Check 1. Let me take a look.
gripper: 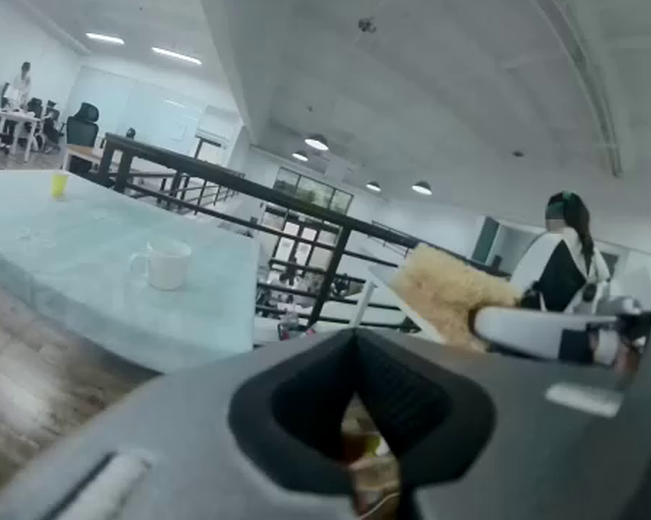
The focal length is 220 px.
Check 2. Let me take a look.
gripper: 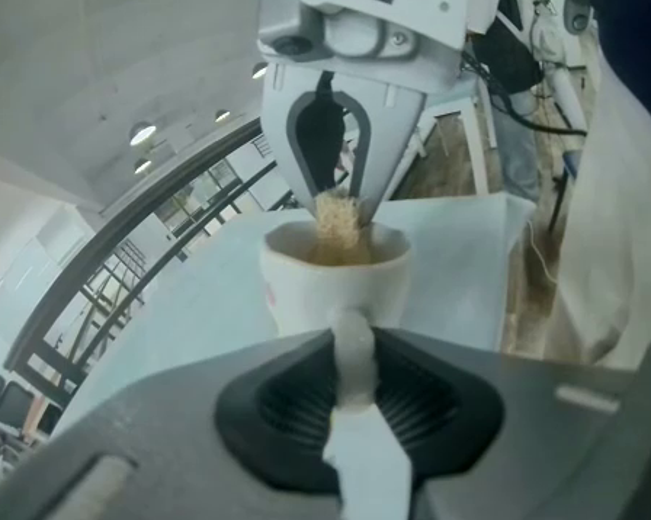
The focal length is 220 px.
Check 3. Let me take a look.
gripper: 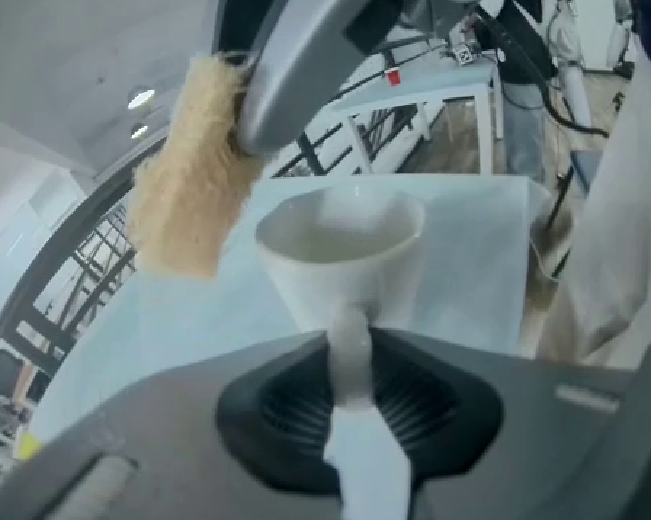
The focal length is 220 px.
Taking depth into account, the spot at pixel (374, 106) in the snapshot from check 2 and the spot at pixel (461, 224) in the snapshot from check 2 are 0.2 m apart.
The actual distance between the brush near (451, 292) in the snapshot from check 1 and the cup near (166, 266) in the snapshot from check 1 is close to 0.6 m.
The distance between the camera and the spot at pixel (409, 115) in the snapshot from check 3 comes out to 2.1 m.
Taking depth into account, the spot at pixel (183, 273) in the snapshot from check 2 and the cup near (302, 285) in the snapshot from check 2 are 0.6 m apart.
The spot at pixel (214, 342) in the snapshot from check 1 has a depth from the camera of 0.4 m.
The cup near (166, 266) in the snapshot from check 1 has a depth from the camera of 0.5 m.
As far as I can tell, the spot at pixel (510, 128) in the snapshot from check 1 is 2.6 m from the camera.
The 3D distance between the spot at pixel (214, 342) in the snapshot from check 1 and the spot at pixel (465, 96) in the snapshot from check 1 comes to 4.2 m.
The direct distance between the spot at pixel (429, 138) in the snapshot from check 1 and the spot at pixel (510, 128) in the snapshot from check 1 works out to 1.8 m.
